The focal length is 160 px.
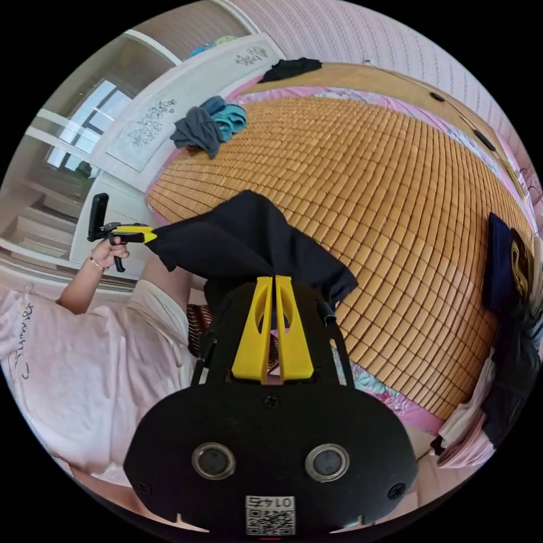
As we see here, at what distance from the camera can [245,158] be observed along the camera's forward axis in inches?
18.02

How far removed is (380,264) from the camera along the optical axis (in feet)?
0.863

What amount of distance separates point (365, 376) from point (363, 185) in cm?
41.5

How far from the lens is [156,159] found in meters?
0.756

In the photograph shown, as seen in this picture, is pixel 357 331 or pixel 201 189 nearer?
pixel 357 331

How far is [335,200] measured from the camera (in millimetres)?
322

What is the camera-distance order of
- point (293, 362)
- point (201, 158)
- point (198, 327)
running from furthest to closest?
point (201, 158) > point (198, 327) > point (293, 362)

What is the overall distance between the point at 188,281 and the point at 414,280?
636 millimetres

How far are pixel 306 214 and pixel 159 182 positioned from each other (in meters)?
0.978

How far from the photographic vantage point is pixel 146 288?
38.8cm

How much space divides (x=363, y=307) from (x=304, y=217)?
22.9cm

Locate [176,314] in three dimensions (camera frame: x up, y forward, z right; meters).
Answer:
(-0.107, 0.404, -0.276)

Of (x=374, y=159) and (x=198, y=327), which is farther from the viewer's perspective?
(x=198, y=327)

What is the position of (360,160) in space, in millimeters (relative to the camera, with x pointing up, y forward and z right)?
(309, 314, 231)

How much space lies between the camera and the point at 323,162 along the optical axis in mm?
354

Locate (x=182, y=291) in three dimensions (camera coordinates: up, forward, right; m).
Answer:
(-0.044, 0.467, -0.290)

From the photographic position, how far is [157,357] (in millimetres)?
262

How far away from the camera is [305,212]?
1.129ft

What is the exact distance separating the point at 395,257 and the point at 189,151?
953 mm

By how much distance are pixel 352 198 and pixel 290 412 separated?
0.386 meters

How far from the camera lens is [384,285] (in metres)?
0.255

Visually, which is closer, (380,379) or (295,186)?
(380,379)

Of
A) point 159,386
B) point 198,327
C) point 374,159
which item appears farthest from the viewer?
point 198,327
